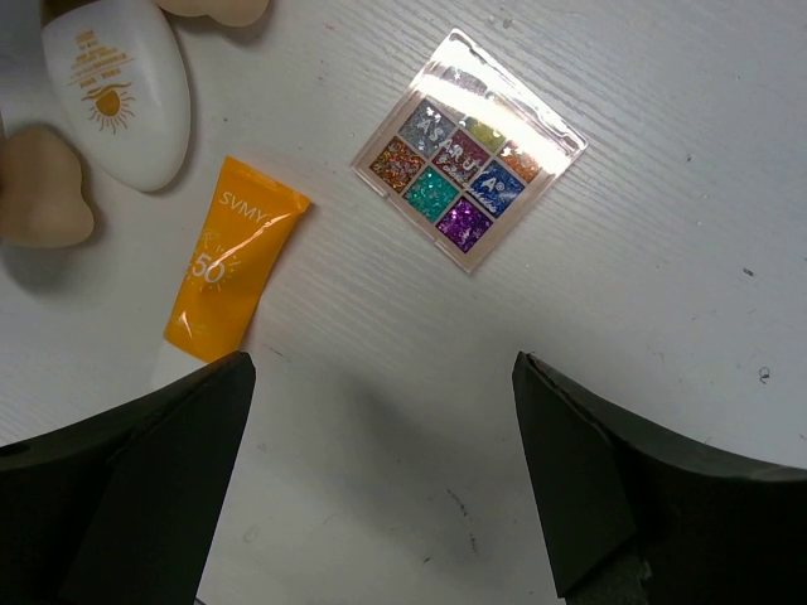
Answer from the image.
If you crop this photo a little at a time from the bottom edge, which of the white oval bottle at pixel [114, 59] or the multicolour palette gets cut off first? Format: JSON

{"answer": "the multicolour palette"}

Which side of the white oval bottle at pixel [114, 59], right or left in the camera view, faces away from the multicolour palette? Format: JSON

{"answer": "left"}

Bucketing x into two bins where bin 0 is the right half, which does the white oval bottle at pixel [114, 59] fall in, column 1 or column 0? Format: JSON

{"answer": "column 1"}

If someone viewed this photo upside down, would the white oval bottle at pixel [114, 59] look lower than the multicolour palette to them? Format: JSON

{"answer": "yes"}

